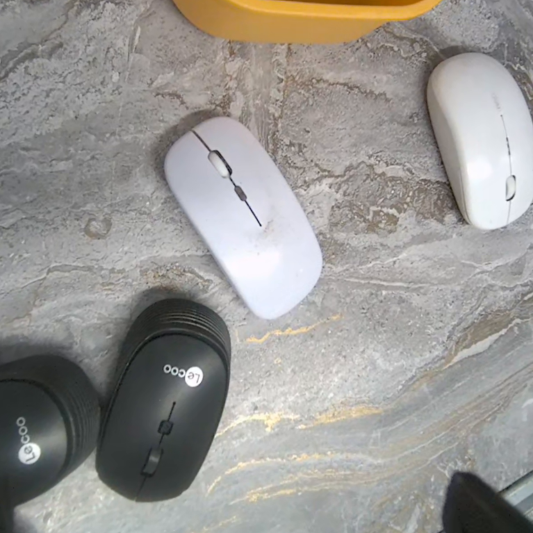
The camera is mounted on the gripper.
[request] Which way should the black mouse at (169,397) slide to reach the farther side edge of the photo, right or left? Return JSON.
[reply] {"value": "right"}
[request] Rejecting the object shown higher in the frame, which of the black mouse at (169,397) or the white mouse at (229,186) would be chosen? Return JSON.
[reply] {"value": "the black mouse"}
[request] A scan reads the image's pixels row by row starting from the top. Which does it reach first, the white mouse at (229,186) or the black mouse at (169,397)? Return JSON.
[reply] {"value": "the white mouse"}
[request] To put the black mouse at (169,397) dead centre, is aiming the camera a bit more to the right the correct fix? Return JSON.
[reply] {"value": "no"}
